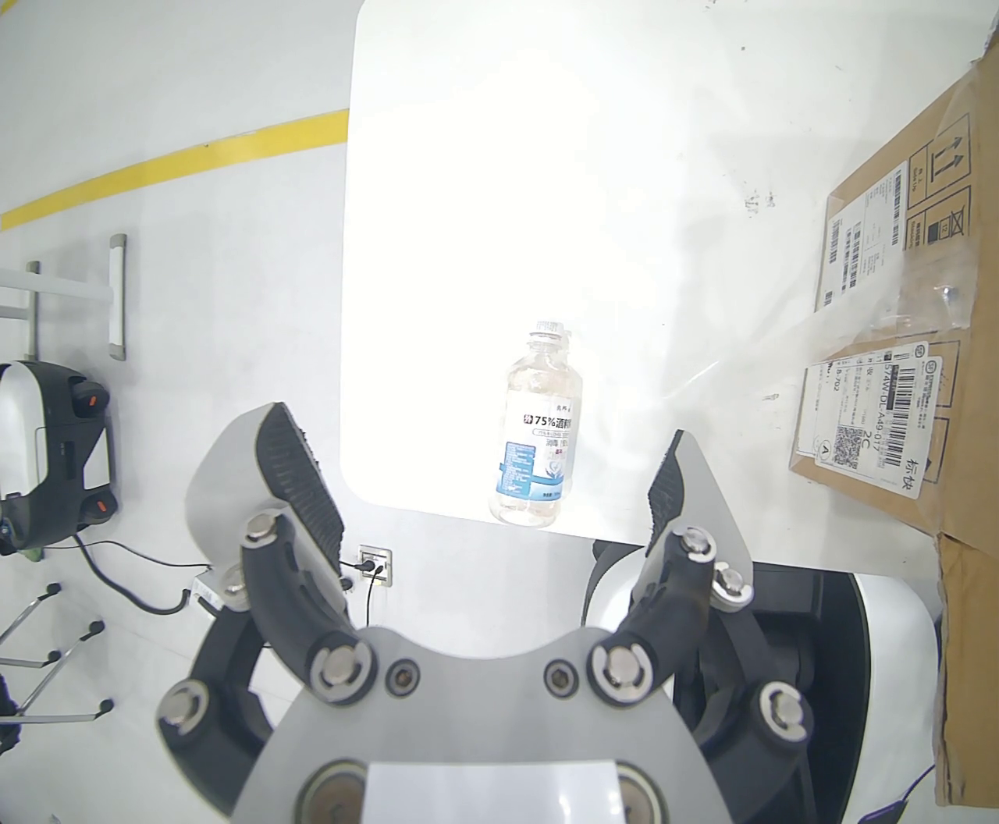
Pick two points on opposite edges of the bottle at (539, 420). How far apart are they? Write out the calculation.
Actual span ≈ 17.8 cm
Edges: (525, 525), (553, 322)
Apparent span = √((553 - 525)² + (525 - 322)²) = 205 px
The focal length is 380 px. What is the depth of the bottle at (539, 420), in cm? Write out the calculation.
Depth = focal length × actual span / apparent span = 380 × 17.8 / 205 = 33.0 cm
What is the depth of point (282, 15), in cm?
109.1
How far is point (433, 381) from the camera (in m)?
0.398
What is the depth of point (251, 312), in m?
1.184
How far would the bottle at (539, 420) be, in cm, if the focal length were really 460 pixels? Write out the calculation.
Depth = focal length × actual span / apparent span = 460 × 17.8 / 205 = 39.9 cm
